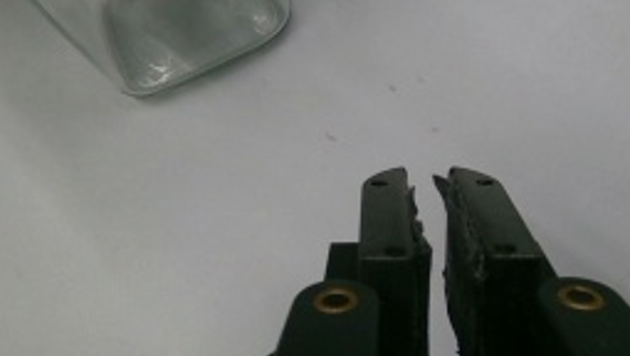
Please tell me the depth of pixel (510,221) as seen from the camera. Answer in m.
0.082 metres.

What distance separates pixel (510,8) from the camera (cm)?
18.6 centimetres.

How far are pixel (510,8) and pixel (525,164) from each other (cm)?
6.3 centimetres.

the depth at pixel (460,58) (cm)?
18.2 centimetres.

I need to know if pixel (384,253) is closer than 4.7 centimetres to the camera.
No.

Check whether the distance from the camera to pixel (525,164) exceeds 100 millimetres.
Yes.

